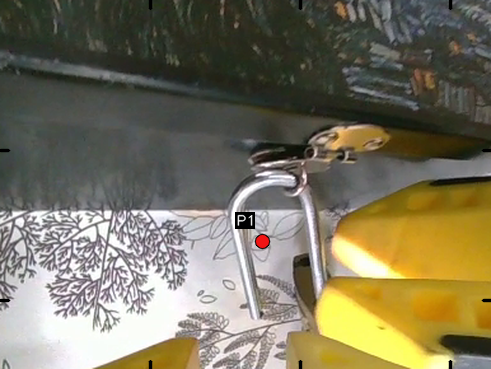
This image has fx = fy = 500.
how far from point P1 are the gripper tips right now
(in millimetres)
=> 97mm
